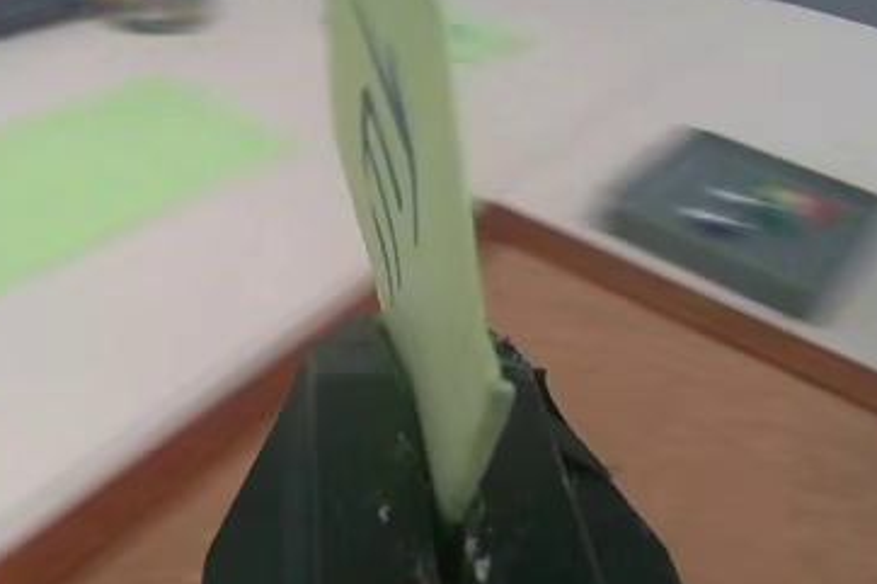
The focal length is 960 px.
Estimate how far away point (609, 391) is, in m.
0.28
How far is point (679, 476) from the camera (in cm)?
24.9
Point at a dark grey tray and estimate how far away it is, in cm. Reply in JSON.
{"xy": [742, 214], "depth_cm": 36.9}
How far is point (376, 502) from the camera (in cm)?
6.4
